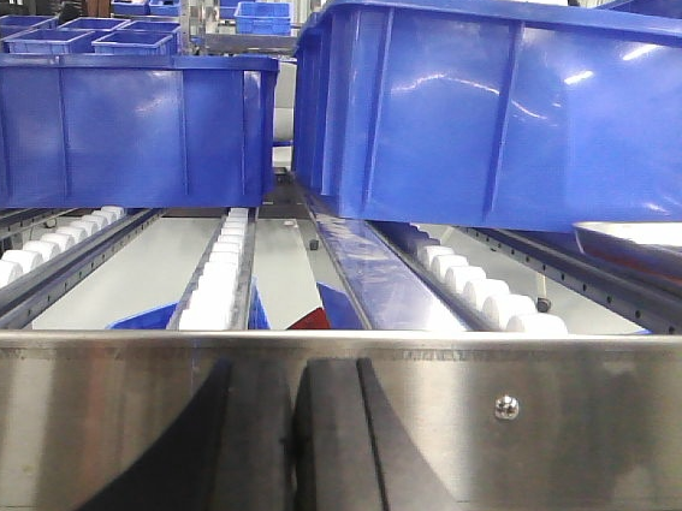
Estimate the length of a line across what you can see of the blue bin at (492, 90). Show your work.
True size: about 17.2 cm
Endpoints: (483, 225), (498, 2)
Apparent size = sqrt((498 - 483)^2 + (225 - 2)^2) = 224 px
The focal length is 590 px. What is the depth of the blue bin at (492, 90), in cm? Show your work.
Depth = focal length * true size / apparent size = 590 * 17.2 / 224 = 45.3 cm
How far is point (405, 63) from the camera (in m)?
0.449
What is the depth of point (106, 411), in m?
0.200
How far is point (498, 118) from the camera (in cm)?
46.6
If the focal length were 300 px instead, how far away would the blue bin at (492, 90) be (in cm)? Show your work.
Depth = focal length * true size / apparent size = 300 * 17.2 / 224 = 23.0 cm
